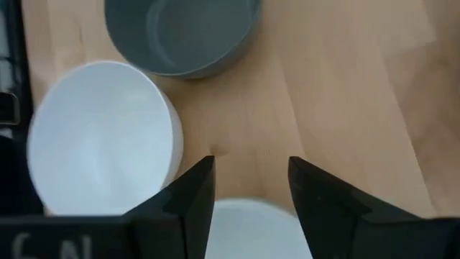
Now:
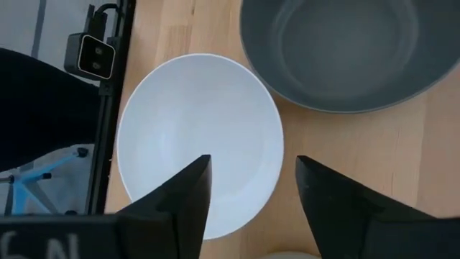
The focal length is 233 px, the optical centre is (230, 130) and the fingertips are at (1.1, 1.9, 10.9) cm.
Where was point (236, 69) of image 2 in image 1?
[118, 69]
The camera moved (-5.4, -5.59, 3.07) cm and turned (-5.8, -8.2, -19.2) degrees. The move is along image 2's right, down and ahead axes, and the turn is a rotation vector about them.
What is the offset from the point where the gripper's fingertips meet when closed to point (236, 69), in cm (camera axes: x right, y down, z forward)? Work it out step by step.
Same point in image 1: (118, 69)
Lens distortion: small
With the camera's turn undone = (118, 69) rotated by (5.8, 8.2, 19.2) degrees = (182, 19)
Shift in x = 182 - 236 = -54 px
Pixels from centre = 182 - 230 = -48 px
Depth = (focal length * move right - pixels from centre * move ahead) / shift = (233 * (-5.4) - (-48) * 3.07) / (-54) = (-1258.2 - (-147.36)) / (-54) = -1110.84 / (-54) = 20.6 cm
Right of the camera = (x - centre x) * depth / focal length = (236 - 230) * 20.6 / 233 = 0.5 cm
Down from the camera = (y - centre y) * depth / focal length = (69 - 130) * 20.6 / 233 = -5.4 cm
From the fingertips = (right, down, depth) - fingertips = (0.5, -5.4, 20.6) - (1.1, 1.9, 10.9) = (-0.6, -7.3, 9.7) cm
Between the fingers? no
